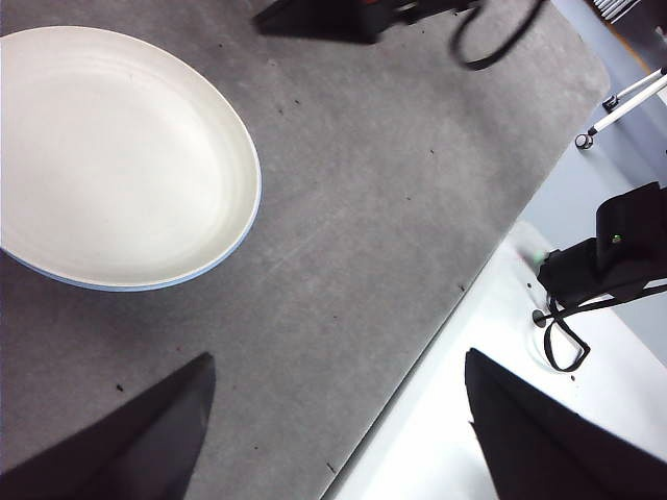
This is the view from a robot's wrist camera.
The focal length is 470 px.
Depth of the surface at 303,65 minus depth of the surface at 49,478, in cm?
Looks like 41.7 centimeters.

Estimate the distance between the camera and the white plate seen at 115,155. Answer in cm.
About 33.2 centimeters.

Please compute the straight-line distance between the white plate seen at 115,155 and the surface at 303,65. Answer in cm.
Just about 23.2 centimeters.

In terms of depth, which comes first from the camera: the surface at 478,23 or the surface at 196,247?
The surface at 196,247 is closer to the camera.

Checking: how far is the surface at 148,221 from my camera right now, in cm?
Roughly 33.0 centimeters.

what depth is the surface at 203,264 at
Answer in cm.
Somewhere near 30.6 centimeters.

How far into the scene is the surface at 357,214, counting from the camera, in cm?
Depth: 45.1 centimeters.

